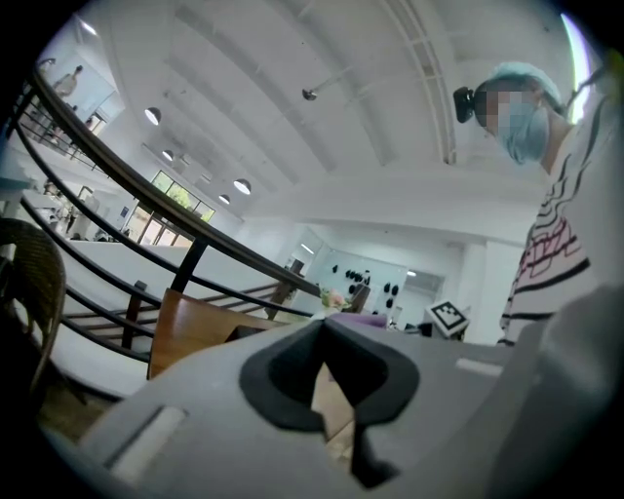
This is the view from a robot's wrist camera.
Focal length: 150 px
Query: I need to know: is pixel (374, 298) over 7 feet from the camera?
A. No
B. Yes
Result: B. Yes
Query: I need to know: is pixel (239, 249) over 5 feet from the camera?
A. Yes
B. No
Result: B. No
Query: I need to know: is pixel (306, 257) over 6 feet from the camera?
A. No
B. Yes
Result: B. Yes
